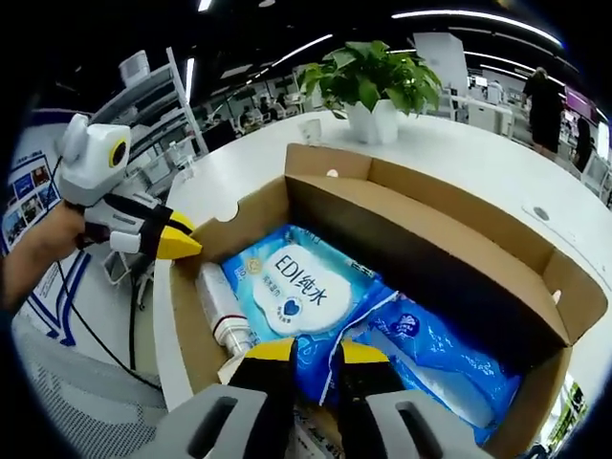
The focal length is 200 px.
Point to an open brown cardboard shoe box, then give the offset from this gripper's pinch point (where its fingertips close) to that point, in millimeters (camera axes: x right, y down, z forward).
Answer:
(243, 210), offset (-88, -93, 77)

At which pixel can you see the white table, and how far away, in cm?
[459,153], 37.7 cm

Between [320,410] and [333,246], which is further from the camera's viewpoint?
[333,246]

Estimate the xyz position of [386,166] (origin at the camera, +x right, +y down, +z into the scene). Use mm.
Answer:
(107, -118, 271)

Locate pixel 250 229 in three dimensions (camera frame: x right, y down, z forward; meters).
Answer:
(-0.073, -0.019, 0.219)

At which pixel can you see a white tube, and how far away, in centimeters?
(222, 311), 14.9 centimeters

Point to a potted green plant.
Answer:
(374, 72)

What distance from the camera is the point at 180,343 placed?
0.093m

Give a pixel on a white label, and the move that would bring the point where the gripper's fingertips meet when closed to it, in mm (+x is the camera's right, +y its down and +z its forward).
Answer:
(287, 282), offset (-37, -22, 56)

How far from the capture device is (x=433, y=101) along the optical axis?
0.332 meters

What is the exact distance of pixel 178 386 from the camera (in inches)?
5.77

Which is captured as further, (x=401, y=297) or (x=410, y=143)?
(x=410, y=143)

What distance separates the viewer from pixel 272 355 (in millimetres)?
88

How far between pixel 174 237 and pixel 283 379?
0.156 m

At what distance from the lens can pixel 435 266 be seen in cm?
10.7

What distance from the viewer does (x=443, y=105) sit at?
6.198ft

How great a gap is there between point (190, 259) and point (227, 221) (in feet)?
0.191

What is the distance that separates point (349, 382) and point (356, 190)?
0.179 m

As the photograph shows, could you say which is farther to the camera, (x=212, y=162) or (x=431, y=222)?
(x=212, y=162)

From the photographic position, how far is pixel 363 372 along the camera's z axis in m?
0.070

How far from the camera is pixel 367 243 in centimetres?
15.5

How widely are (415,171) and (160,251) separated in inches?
12.17
